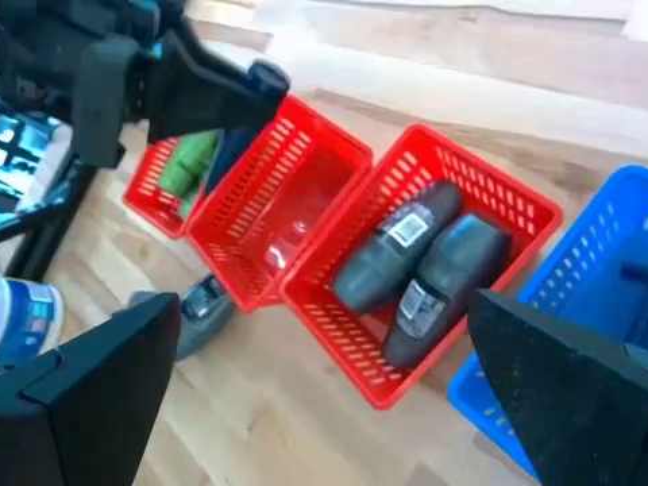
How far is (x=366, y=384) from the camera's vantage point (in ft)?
0.886

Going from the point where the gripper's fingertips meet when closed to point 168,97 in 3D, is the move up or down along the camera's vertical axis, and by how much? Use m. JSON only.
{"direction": "up", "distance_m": 0.095}

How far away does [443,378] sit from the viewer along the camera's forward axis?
30.2 cm

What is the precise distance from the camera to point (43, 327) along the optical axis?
0.522 meters

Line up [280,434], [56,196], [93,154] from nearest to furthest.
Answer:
1. [93,154]
2. [280,434]
3. [56,196]

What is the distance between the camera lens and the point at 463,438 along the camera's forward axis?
28.7 cm

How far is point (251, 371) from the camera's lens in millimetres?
381

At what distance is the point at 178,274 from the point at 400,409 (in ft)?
0.880

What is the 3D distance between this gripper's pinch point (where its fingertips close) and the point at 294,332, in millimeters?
266

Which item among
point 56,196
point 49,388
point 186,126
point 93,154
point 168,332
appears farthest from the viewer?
point 56,196

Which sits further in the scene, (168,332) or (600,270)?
(600,270)

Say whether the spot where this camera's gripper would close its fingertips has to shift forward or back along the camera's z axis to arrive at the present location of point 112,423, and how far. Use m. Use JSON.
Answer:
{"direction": "back", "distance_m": 0.037}

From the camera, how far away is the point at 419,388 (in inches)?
12.13

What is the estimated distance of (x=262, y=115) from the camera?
0.811 feet

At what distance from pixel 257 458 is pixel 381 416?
11.7cm

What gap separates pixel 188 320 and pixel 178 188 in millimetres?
142

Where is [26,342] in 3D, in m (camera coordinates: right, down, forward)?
(-0.363, 0.121, 0.509)

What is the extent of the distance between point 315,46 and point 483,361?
0.409 m

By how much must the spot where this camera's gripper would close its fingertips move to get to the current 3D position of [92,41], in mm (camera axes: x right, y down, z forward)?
(-107, -110, 80)

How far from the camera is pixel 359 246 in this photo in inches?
12.25

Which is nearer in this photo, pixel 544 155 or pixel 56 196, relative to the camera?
pixel 544 155

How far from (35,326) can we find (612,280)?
0.583m

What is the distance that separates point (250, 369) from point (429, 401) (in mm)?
158

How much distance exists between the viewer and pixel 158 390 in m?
0.091

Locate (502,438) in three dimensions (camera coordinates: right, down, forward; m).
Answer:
(0.088, 0.097, 0.223)

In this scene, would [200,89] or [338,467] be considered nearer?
[200,89]

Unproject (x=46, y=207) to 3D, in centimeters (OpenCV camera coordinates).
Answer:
(-37.9, -4.9, 57.2)
